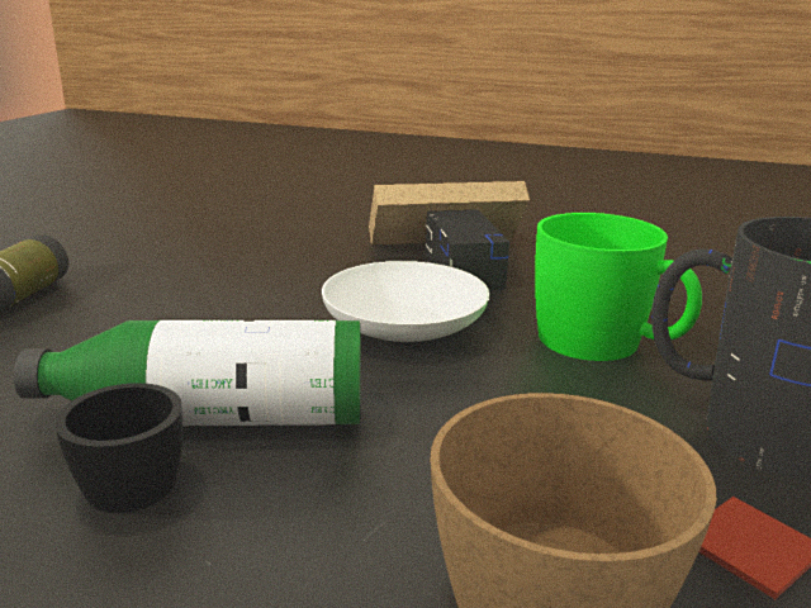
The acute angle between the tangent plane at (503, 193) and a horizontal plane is 38 deg.
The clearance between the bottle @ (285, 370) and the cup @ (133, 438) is 6 millimetres.
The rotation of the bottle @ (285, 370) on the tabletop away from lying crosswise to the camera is 3 deg.
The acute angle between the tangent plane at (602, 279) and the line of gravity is 2 deg.
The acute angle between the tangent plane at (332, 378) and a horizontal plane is 68 deg.
